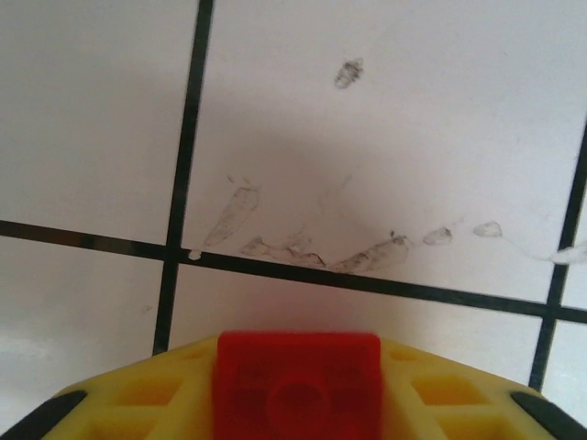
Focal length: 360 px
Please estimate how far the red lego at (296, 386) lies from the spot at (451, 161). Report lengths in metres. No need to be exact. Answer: They're about 0.06 m apart.
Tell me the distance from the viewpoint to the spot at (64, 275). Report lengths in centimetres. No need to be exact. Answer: 9 cm from the camera.
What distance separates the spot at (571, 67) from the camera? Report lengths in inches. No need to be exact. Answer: Estimated at 4 in.
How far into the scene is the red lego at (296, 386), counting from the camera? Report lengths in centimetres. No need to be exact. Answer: Its depth is about 7 cm.
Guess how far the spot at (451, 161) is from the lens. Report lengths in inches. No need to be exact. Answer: Depth: 4 in.
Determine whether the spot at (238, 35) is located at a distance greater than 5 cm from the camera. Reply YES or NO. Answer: YES
